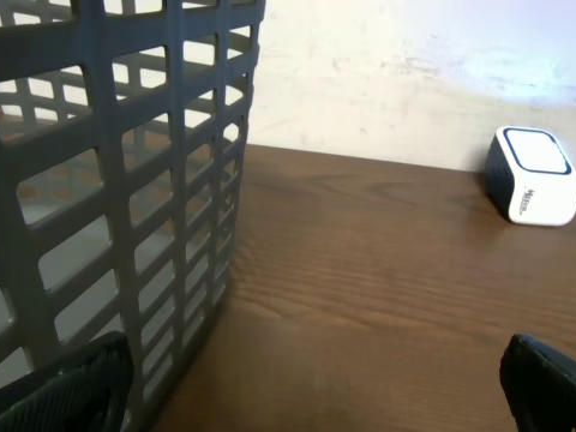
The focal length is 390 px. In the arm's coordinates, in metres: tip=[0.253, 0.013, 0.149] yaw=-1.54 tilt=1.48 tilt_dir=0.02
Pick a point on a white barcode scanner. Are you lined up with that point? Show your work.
White barcode scanner: pixel (532, 178)
Going straight down, the gripper lands: below the picture
Offset right in the picture ≈ 0.267 m
Offset up in the picture ≈ 0.349 m
Picture right, in the arm's axes = (cos(yaw), sin(yaw)) = (cos(-1.54), sin(-1.54)) = (0.031, -1.000)
Picture up, in the arm's axes = (-sin(yaw), cos(yaw)) = (1.000, 0.031)
Move = offset right * picture right + offset up * picture up = 0.267 * (0.031, -1.000) + 0.349 * (1.000, 0.031) = (0.357, -0.256) m
Target = tip + move = (0.253, 0.013) + (0.357, -0.256) = (0.610, -0.243) m
Length of the move = sqrt(0.357^2 + (-0.256)^2) = 0.439 m
Lined up (within 0.02 m)? 0.439 >= 0.02, so no
